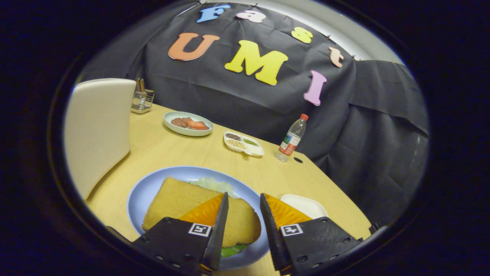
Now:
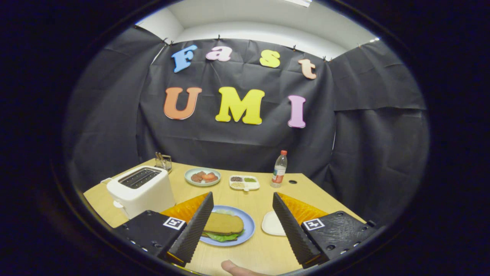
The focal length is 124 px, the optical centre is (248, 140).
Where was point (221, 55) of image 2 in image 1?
[253, 17]
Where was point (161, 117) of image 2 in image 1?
[163, 56]
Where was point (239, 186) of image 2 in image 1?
[237, 146]
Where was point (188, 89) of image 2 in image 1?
[204, 36]
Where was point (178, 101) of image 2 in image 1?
[188, 44]
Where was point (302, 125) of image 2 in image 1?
[317, 102]
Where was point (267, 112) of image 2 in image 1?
[284, 76]
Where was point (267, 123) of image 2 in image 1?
[281, 87]
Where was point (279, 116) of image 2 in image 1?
[296, 85]
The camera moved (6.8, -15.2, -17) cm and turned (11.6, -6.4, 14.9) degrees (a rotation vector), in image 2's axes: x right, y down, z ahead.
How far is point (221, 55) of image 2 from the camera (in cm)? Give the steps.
Match in image 1: (253, 17)
Lens distortion: too large to triangulate
Estimated depth ≈ 83.8 cm
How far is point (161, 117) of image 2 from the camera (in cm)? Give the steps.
Match in image 1: (163, 56)
Lens distortion: too large to triangulate
Estimated depth ≈ 82.3 cm
